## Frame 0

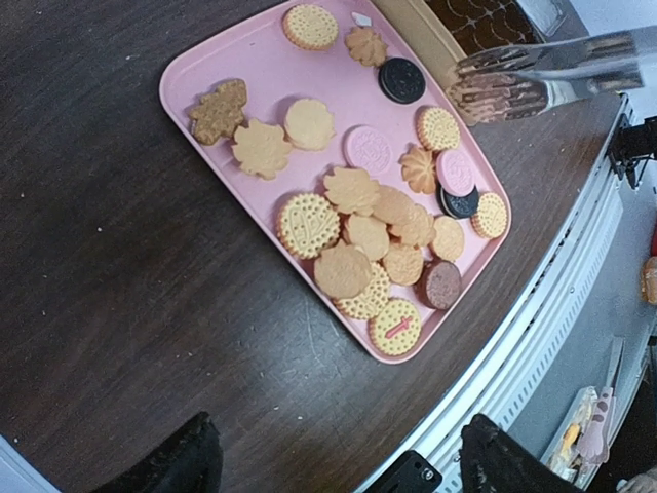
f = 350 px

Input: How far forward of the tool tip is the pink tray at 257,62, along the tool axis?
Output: Approximately 22.0 centimeters.
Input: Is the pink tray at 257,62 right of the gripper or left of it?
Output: I'm going with left.
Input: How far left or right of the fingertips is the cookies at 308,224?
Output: Roughly 2.4 centimeters to the left for the cookies at 308,224.
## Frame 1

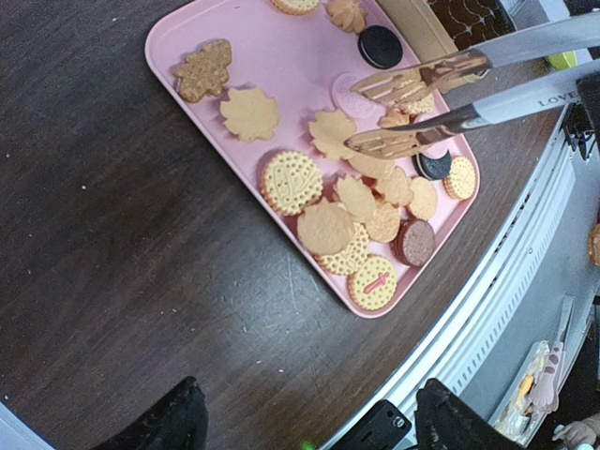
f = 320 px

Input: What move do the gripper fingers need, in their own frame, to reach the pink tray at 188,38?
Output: 9.4 centimeters to the left, 14.1 centimeters up and 17.7 centimeters forward to reach the pink tray at 188,38.
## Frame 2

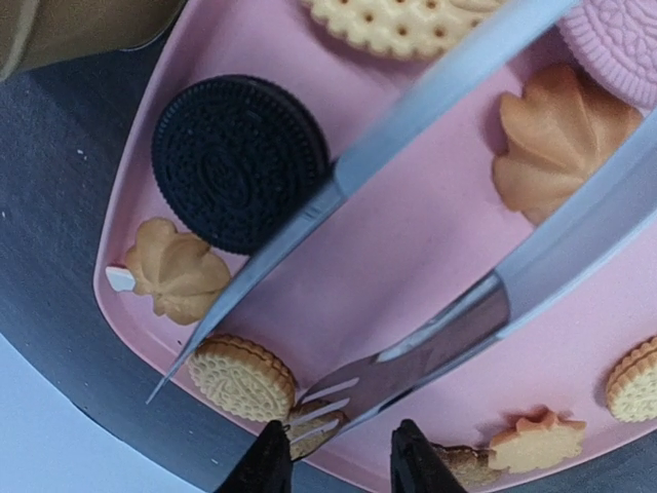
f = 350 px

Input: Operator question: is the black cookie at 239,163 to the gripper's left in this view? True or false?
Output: True.
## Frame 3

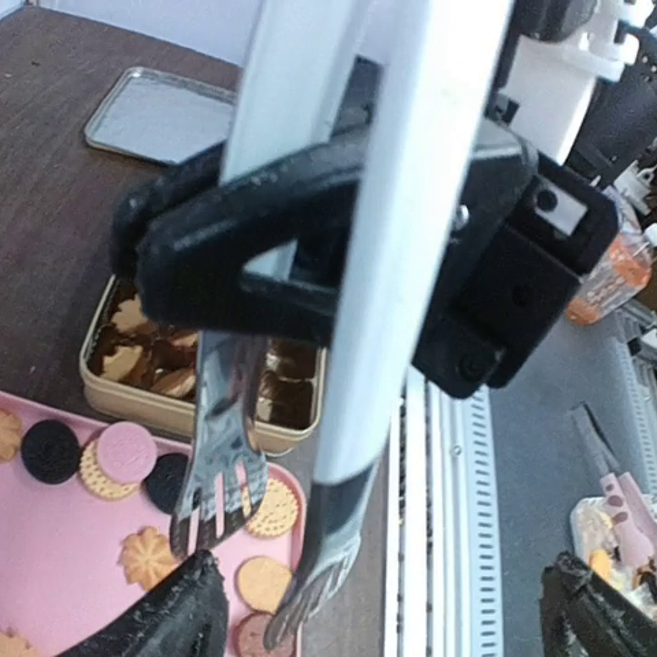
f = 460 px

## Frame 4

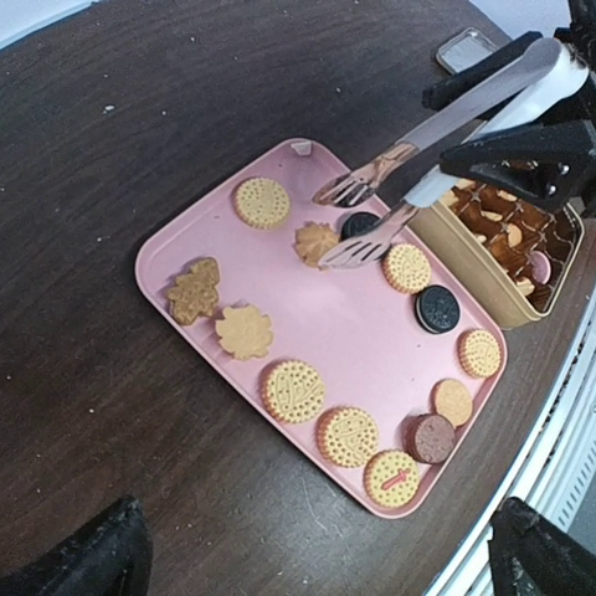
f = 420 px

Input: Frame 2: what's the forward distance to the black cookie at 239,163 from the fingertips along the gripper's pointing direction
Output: Approx. 1.5 centimeters.
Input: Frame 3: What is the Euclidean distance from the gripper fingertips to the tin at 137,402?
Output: The gap is 25.8 centimeters.
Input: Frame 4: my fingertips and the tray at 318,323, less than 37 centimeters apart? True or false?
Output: True.
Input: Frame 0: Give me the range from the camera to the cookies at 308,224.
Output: Estimated at 24.7 centimeters.
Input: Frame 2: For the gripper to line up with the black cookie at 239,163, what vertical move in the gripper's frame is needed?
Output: Just 7.5 centimeters up.
